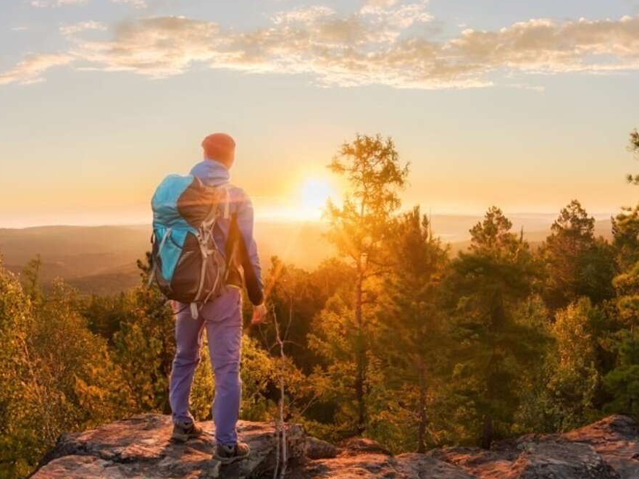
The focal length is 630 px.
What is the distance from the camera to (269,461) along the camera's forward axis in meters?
6.78

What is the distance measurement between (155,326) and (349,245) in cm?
984

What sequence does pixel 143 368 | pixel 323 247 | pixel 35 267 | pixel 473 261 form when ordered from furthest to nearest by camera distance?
1. pixel 35 267
2. pixel 323 247
3. pixel 473 261
4. pixel 143 368

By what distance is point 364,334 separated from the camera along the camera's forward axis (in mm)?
24401

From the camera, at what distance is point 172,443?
6.94 metres

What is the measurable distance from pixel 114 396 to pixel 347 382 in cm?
1077

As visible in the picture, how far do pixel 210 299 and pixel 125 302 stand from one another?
47.5 metres

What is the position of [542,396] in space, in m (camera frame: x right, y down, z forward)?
(11.70, 8.24, 32.09)

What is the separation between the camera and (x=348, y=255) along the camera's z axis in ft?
85.3

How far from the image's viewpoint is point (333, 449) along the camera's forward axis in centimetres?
822

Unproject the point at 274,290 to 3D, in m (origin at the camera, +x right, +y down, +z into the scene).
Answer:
(-0.68, 0.81, 9.90)

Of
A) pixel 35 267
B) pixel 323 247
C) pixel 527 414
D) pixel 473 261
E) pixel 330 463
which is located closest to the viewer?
pixel 330 463

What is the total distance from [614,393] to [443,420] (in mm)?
20855

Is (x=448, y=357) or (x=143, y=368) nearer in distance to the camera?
(x=143, y=368)

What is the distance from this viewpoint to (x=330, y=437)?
26.3 metres

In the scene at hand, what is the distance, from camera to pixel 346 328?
25.4 m

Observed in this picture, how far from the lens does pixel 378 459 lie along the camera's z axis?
24.4ft

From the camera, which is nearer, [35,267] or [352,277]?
[352,277]

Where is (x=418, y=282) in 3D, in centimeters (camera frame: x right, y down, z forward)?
(356, 157, 2233)

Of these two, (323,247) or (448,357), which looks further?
(323,247)

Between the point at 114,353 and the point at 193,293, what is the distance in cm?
1426

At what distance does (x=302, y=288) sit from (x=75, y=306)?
17019 mm

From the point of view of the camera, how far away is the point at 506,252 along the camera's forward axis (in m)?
22.4
